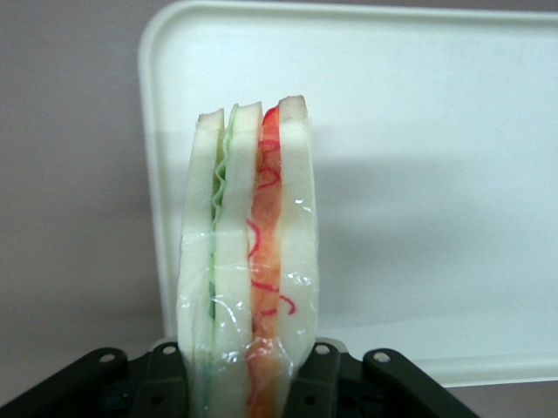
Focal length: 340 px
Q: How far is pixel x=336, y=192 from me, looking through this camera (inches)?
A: 8.7
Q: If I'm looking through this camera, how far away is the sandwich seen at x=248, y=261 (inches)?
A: 4.3
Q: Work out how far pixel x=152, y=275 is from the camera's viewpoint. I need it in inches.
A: 9.1
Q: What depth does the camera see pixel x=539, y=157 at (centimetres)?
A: 23.3
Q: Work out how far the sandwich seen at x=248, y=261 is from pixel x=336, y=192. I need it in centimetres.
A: 12.5
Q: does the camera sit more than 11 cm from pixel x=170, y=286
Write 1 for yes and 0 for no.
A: 1
